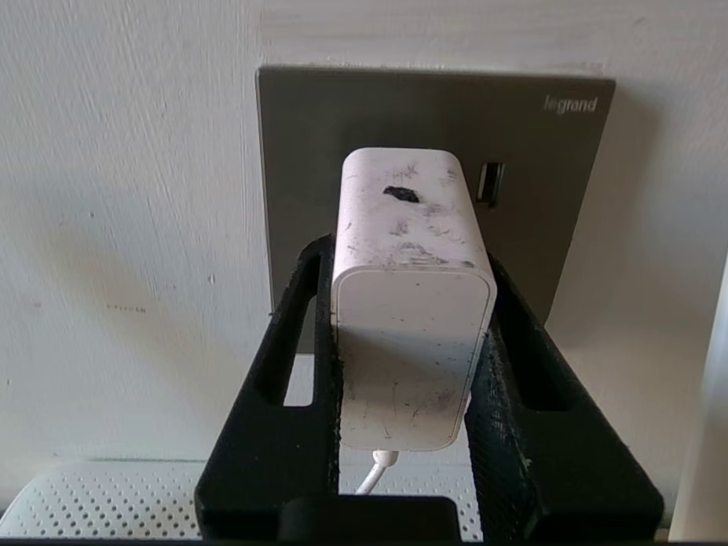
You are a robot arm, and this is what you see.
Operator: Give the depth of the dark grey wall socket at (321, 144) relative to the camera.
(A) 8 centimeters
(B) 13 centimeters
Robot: B
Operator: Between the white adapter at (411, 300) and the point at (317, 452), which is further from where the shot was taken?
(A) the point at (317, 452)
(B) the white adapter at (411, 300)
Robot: B
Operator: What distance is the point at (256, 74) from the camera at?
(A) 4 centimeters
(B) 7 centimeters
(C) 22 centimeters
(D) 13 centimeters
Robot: D
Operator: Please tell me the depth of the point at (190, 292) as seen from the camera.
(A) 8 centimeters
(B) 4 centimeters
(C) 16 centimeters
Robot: C
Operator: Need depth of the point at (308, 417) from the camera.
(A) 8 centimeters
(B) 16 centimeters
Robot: A
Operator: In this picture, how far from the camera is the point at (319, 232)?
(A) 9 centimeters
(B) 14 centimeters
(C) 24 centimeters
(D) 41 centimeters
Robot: B
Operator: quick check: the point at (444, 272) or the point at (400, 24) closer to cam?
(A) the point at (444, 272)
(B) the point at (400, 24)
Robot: A
